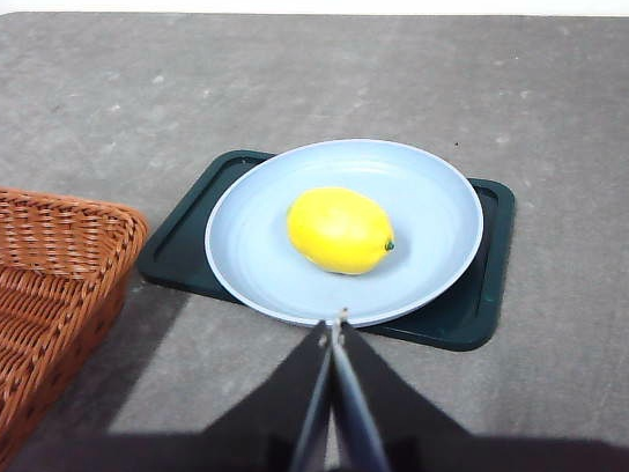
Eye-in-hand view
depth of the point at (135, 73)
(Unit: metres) ~0.672 m
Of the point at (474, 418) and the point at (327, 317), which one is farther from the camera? The point at (327, 317)
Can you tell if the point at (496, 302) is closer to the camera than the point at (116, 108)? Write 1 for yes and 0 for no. 1
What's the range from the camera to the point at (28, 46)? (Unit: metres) ~0.783 m
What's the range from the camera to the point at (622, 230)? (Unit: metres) ~0.373 m
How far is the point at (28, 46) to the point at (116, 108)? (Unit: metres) ~0.291 m
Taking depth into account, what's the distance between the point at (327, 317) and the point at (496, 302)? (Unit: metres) ~0.110 m
